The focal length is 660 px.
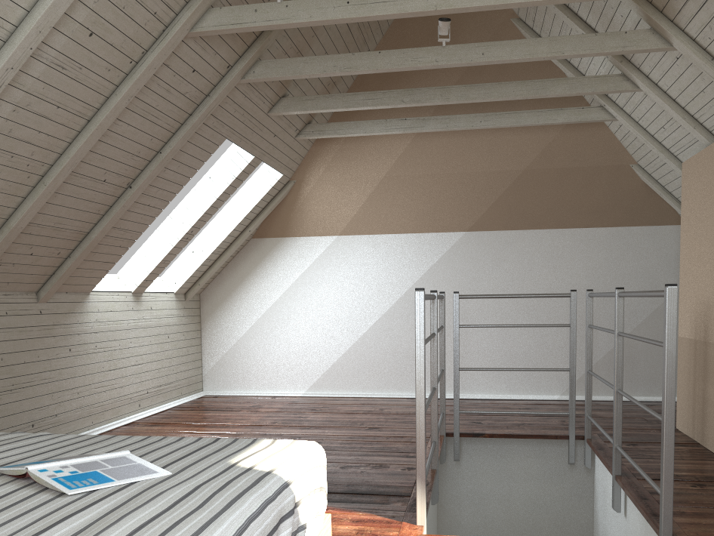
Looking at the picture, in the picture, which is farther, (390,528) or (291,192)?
(291,192)

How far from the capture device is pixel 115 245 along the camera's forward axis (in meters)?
3.77

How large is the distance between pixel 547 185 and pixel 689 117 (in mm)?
1406

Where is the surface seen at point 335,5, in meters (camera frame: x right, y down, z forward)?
(-0.08, -1.01, 2.71)

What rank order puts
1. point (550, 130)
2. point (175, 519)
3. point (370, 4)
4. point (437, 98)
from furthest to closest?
1. point (550, 130)
2. point (437, 98)
3. point (370, 4)
4. point (175, 519)

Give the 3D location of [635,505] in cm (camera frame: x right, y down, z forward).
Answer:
(107, 91, 247)

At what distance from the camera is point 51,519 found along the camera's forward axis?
97 centimetres

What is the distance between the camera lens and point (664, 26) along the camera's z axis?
3003 millimetres

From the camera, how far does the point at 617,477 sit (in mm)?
2802

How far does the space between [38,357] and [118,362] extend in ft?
2.58

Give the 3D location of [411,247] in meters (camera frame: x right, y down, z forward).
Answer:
(0.43, -0.16, 5.26)

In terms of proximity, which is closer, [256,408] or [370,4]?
[370,4]

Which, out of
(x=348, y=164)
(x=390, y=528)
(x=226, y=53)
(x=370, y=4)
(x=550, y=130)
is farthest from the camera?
(x=348, y=164)

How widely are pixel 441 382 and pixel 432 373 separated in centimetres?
78

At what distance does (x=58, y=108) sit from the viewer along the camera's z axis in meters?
2.61

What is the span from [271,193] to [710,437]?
10.9 feet

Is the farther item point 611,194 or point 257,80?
point 611,194

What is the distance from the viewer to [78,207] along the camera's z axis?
10.5ft

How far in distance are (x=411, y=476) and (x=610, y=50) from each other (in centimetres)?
210

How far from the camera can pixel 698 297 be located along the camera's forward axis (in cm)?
355

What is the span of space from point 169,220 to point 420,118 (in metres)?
1.77

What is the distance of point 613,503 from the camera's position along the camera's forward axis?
2.84 m

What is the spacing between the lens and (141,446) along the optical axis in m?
1.51
